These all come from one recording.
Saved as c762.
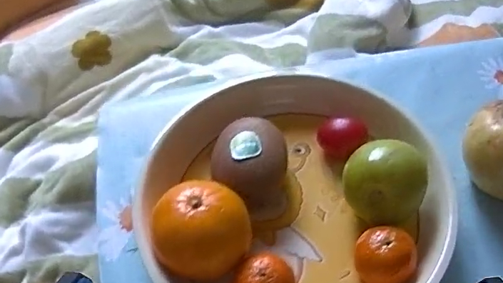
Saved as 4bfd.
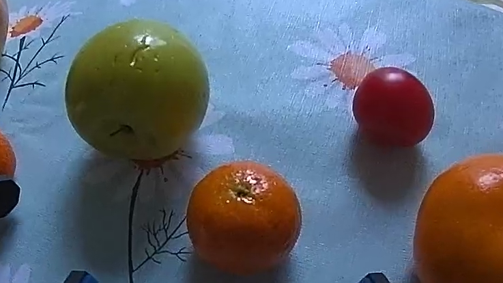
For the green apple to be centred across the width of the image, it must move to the right.
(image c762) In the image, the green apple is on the right.
